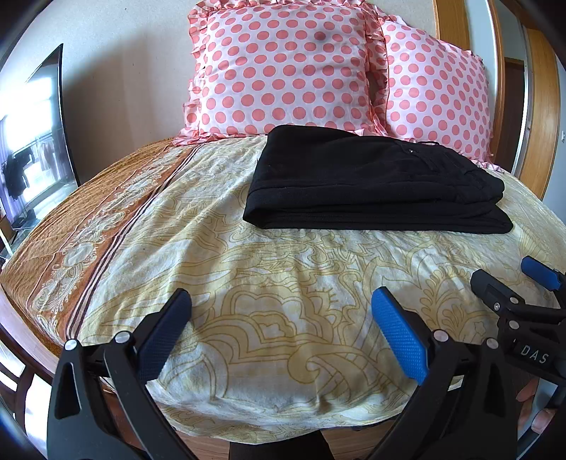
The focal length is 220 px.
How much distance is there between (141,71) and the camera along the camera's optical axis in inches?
17.58

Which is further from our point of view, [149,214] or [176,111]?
[176,111]

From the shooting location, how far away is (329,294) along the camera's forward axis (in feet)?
0.40

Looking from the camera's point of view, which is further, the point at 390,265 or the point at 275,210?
the point at 275,210

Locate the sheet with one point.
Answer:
[88, 230]

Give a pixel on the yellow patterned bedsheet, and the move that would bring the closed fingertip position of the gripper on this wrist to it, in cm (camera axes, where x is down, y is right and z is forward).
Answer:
(269, 283), offset (-0.3, -0.8, -0.2)

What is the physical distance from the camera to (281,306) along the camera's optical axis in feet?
0.38

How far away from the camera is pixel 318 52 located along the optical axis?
379 mm

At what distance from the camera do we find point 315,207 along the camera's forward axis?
6.72 inches

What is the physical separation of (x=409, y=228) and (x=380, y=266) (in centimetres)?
5.8

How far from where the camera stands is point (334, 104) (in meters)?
0.42

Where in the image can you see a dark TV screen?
[32,142]

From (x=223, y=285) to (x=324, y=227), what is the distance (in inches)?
3.61

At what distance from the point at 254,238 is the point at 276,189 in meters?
0.04

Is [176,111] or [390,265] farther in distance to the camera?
[176,111]

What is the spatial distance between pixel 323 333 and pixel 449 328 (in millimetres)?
77

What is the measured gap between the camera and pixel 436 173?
225mm

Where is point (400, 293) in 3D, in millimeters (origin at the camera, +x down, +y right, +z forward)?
(39, 74, 118)

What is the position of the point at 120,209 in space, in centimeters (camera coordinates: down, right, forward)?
(-2.6, -19.9, 21.0)

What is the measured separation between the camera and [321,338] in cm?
9.9
